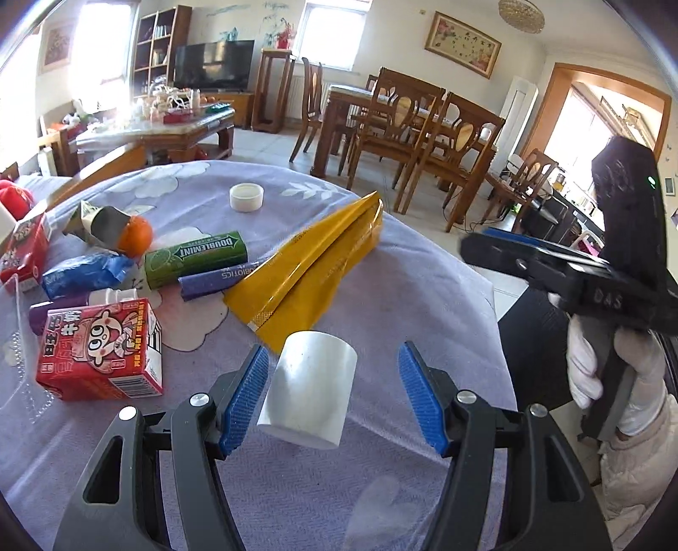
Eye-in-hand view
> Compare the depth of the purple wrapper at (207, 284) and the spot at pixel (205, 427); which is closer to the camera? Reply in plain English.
It's the spot at pixel (205, 427).
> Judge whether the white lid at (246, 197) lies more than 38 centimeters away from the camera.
Nope.
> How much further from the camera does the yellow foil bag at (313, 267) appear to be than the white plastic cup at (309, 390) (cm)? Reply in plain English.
The yellow foil bag at (313, 267) is farther by 7.1 centimeters.
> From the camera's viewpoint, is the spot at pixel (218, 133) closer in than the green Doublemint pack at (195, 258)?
Nope.
